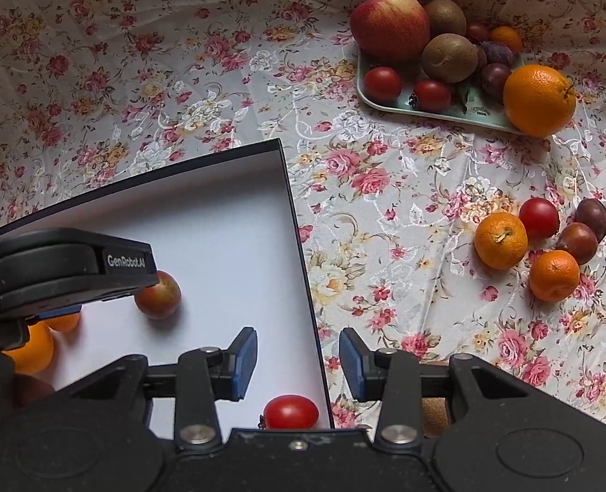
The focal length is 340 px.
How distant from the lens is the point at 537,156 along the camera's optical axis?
25.3 centimetres

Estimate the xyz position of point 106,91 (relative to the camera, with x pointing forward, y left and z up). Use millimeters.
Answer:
(309, 216, 173)

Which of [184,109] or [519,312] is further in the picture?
[184,109]

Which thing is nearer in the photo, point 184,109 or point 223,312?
point 223,312

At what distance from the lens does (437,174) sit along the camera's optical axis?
261mm

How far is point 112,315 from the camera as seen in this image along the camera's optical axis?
0.818ft

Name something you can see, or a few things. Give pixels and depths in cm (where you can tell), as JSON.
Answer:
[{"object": "pale green tray", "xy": [387, 108], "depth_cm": 27.2}, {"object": "brown-red plum", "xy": [158, 295]}, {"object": "red tomato", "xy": [291, 412], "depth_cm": 19.7}, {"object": "large orange", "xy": [537, 99], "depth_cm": 20.9}, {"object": "apple", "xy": [388, 18], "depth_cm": 23.9}]

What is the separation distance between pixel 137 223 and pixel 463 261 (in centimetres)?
26.4

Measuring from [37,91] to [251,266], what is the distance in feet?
1.077

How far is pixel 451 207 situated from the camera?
0.251 metres

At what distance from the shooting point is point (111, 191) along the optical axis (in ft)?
0.804

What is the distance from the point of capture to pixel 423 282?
0.236 meters

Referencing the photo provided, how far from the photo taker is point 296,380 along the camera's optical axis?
0.225 m

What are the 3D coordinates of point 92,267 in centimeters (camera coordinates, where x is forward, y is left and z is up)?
(8.8, 6.2, -0.6)

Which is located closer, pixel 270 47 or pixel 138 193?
pixel 138 193

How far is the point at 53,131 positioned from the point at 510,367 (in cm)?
51.0

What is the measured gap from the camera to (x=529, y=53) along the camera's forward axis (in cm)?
28.4

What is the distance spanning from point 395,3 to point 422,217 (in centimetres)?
18.7
